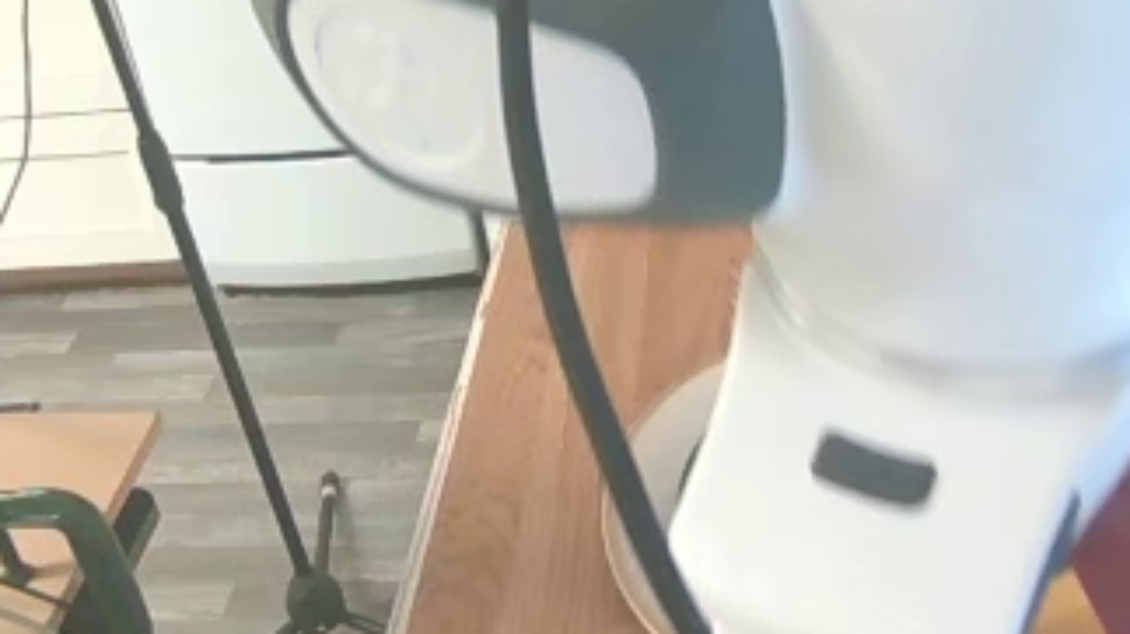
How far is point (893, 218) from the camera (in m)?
0.223
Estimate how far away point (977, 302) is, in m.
0.228
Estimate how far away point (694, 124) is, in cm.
20.8
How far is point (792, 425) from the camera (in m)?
0.253
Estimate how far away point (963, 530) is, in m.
0.235
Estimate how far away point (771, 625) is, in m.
0.240
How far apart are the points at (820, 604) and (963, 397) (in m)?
0.044
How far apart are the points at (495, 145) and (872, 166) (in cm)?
6.2
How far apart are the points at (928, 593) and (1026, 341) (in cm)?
4.6
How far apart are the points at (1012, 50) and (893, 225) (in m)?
0.045
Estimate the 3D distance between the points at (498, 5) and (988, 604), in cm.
13.0
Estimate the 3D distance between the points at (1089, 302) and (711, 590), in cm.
8.4
